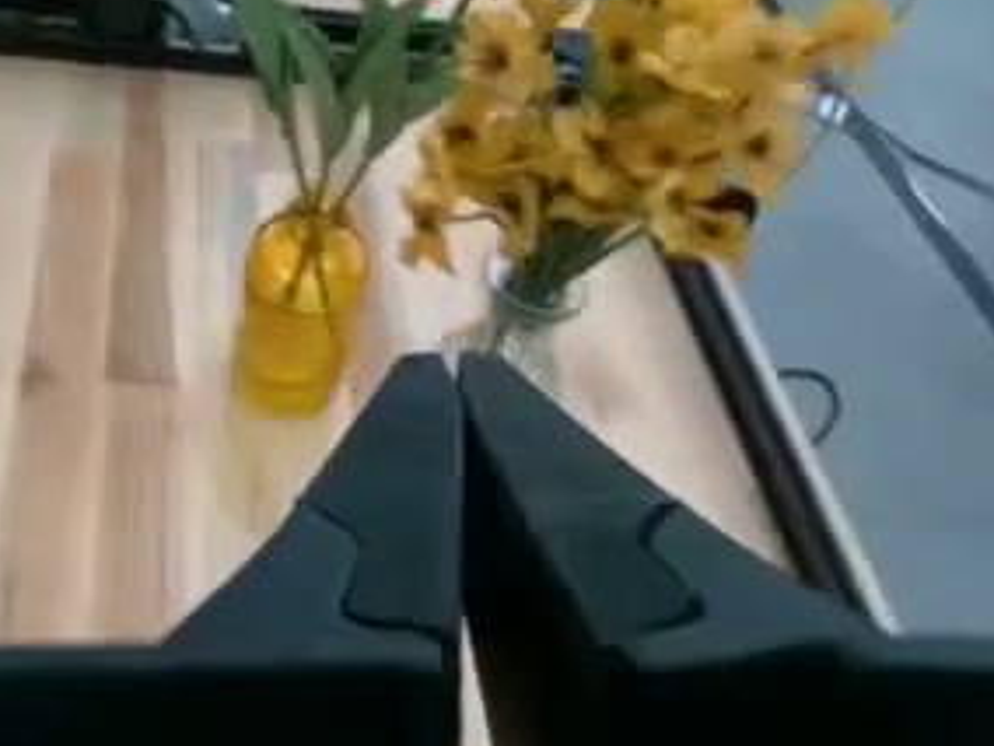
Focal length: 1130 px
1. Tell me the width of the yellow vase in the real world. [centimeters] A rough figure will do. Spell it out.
six centimetres
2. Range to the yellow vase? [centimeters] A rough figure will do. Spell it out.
fifty-six centimetres
